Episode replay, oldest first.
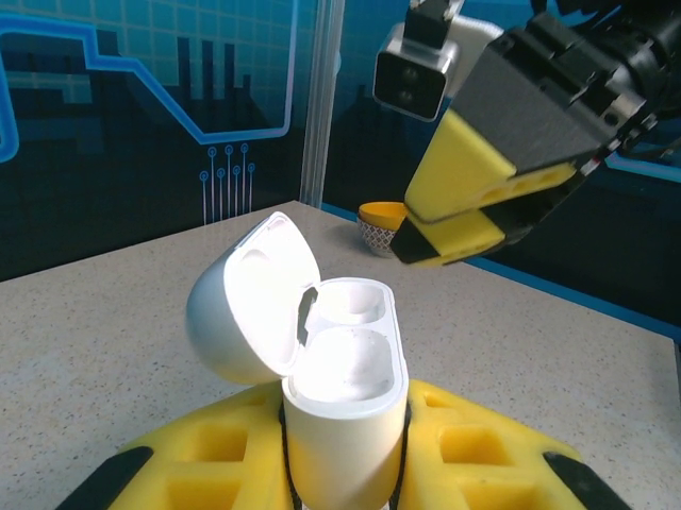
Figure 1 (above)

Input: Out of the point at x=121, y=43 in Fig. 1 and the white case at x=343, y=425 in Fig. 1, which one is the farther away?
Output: point at x=121, y=43 in Fig. 1
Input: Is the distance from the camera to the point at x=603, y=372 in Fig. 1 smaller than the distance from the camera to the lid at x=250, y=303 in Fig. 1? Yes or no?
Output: No.
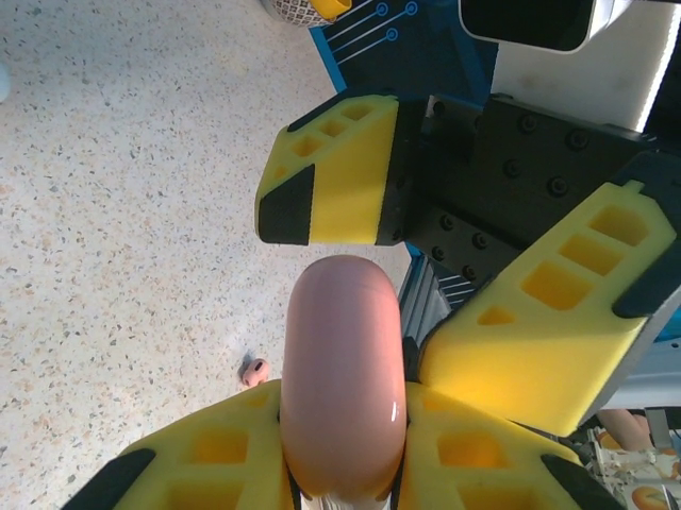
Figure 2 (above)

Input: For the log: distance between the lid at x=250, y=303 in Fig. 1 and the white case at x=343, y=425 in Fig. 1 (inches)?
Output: 0.9
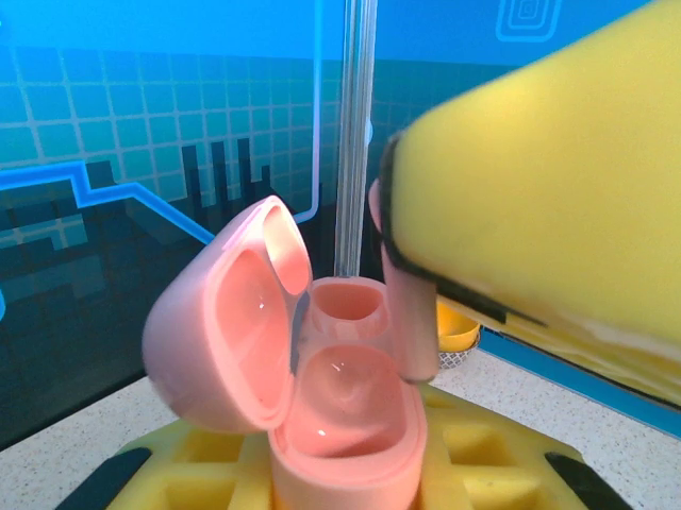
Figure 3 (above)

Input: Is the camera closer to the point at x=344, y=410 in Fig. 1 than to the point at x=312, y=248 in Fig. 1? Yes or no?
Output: Yes.
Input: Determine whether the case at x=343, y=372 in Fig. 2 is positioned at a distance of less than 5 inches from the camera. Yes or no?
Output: Yes.
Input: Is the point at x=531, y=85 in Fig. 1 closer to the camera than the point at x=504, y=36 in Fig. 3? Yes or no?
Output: Yes.
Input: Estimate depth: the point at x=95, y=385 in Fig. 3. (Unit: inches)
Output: 20.4
